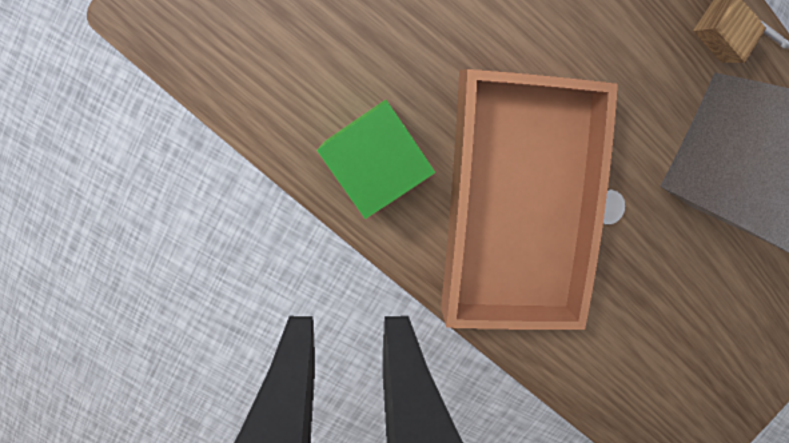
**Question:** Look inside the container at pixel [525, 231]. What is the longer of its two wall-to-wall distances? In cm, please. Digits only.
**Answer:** 13.2

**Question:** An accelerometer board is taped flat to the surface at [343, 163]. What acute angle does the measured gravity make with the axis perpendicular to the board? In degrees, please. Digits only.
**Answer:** 0

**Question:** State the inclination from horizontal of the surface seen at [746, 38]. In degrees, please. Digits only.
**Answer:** 0

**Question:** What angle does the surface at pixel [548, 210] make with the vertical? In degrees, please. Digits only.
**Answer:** 90

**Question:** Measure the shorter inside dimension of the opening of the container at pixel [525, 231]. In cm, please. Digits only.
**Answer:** 7.4

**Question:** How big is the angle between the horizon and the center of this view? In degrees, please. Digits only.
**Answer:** 76

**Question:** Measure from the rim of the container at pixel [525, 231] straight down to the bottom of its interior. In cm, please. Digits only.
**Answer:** 2.4

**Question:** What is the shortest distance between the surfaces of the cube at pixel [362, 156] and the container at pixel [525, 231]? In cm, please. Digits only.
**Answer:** 1.5

